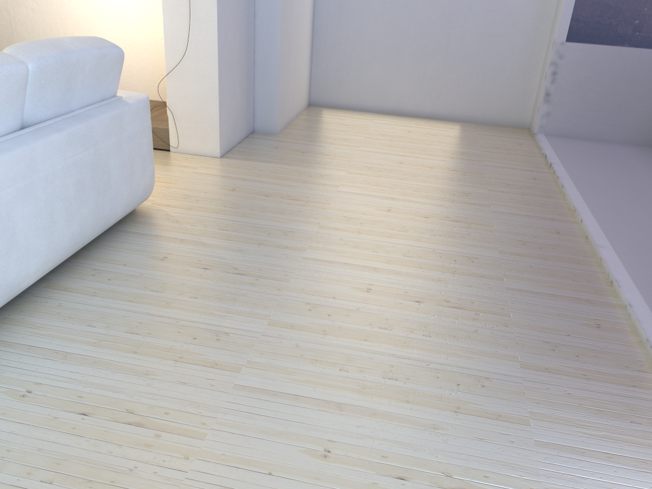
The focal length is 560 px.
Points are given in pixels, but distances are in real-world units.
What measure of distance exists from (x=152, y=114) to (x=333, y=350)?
2.76 m

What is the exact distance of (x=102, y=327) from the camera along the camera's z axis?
1.97m

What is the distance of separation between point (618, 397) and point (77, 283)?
1.99 metres

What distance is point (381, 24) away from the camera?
498 centimetres

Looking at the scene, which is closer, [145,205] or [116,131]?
[116,131]

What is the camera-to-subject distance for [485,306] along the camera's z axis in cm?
226

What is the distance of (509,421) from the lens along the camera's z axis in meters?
1.68

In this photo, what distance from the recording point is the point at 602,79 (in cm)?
453

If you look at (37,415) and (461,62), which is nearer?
(37,415)

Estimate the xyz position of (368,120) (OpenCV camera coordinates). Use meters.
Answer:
(0.37, -1.09, 4.97)

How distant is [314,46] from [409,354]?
3.92 metres

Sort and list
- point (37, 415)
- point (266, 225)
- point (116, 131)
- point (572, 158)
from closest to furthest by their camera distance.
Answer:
point (37, 415), point (116, 131), point (266, 225), point (572, 158)

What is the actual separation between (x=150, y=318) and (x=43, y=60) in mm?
1014

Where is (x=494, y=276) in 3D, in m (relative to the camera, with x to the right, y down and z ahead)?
(0.75, 0.14, 2.50)

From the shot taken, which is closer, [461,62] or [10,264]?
[10,264]

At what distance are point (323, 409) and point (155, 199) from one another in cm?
180

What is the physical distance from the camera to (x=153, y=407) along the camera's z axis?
1.64 metres

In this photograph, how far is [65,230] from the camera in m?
2.18

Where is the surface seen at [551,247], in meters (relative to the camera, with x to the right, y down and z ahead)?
(1.13, 0.01, 2.82)

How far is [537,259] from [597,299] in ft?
1.23

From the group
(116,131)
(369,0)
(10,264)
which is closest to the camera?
(10,264)

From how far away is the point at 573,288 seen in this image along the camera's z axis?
2.45 meters

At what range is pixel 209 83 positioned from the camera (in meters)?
3.55
